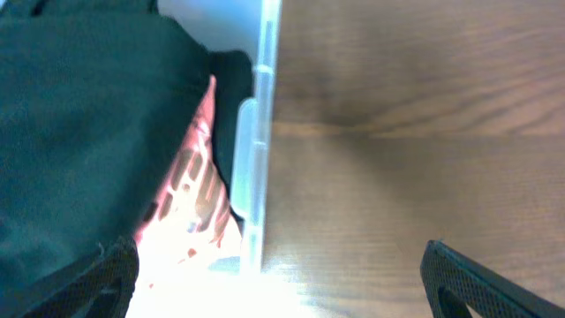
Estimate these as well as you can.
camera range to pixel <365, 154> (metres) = 0.306
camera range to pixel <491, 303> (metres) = 0.066
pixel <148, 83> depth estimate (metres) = 0.179
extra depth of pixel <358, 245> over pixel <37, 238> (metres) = 0.127
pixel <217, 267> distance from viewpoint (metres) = 0.292
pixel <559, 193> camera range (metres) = 0.284
